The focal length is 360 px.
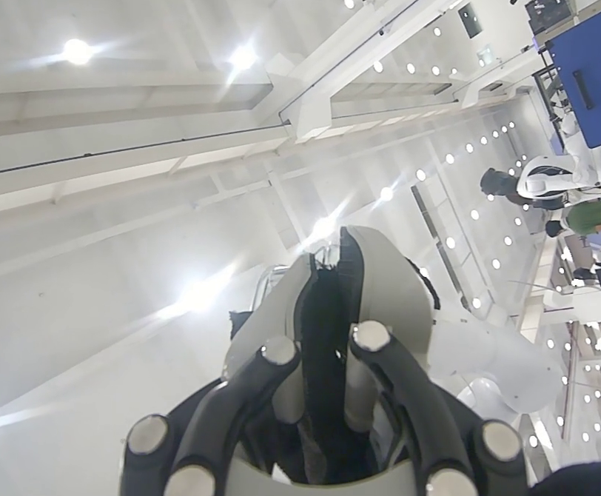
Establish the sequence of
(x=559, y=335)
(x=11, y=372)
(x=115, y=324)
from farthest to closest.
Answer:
(x=559, y=335), (x=115, y=324), (x=11, y=372)

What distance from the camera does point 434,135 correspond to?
6593 millimetres

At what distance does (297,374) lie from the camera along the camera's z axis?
3.56 inches

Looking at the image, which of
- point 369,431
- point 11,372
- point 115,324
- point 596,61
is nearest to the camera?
point 369,431

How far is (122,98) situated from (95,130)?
0.427 m

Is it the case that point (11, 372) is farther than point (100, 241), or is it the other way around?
point (100, 241)

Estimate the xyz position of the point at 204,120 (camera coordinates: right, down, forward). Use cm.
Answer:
(-103.4, -143.8, 398.9)

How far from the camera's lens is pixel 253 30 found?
431.8 centimetres

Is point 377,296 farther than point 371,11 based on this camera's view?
No

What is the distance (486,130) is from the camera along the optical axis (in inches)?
281.25

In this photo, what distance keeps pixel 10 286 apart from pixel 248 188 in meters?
2.383

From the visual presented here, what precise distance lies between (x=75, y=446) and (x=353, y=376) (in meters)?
3.349

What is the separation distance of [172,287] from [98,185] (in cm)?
111.3

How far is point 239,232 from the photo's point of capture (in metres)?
3.942

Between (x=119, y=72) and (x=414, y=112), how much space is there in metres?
4.499

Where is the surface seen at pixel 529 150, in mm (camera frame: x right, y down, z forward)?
(4749, -2013, 7021)

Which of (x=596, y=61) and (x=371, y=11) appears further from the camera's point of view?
(x=371, y=11)

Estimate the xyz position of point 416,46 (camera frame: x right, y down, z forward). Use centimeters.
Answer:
(209.4, -358.1, 614.9)

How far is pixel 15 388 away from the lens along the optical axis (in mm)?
2454

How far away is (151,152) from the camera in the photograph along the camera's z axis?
3.163 m

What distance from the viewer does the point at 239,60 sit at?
4.135 metres

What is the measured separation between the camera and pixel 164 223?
3.471 m

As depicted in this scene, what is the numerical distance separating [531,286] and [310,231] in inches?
196.80
